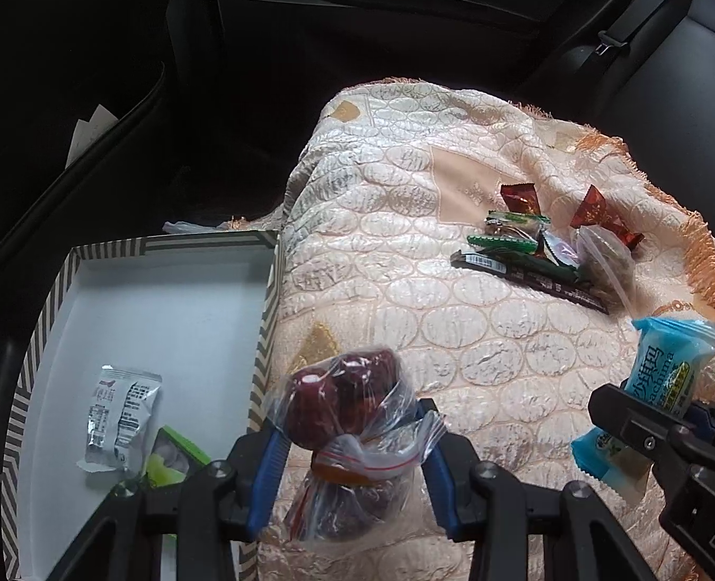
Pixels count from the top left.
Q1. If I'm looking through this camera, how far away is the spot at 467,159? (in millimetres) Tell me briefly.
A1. The camera depth at the spot at 467,159 is 325mm.

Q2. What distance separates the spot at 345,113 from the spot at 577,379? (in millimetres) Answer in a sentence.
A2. The real-world distance between the spot at 345,113 and the spot at 577,379 is approximately 404mm.

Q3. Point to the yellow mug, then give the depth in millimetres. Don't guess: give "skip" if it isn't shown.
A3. skip

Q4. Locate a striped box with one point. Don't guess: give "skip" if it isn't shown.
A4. 266,329

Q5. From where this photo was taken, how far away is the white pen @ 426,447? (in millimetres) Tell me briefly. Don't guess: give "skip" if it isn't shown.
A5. skip

